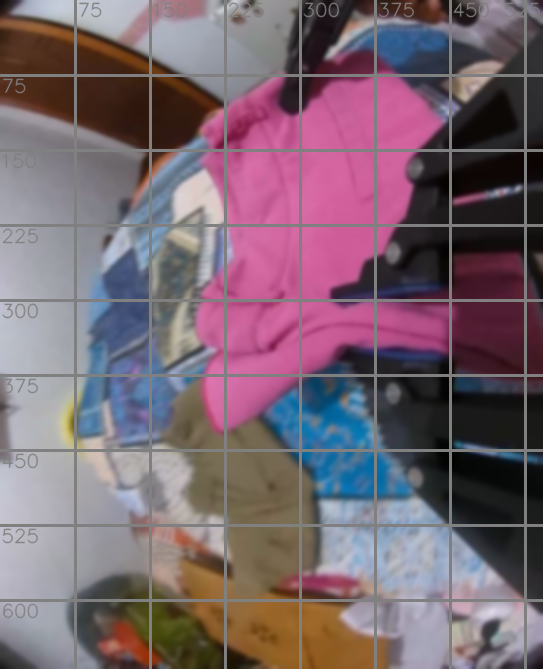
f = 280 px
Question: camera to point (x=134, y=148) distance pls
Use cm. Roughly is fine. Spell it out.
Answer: One hundred seventy-five centimetres

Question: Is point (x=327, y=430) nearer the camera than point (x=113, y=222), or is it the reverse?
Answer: Point (x=327, y=430)

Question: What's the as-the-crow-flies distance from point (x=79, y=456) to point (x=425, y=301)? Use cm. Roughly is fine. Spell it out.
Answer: One hundred fifty centimetres

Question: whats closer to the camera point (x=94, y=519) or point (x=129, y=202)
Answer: Point (x=94, y=519)

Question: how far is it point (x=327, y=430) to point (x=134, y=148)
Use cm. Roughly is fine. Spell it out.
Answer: Two hundred fifty-five centimetres

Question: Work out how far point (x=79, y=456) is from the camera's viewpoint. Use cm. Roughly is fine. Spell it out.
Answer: One hundred three centimetres

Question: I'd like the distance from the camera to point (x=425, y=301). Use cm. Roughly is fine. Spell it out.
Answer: Nine centimetres

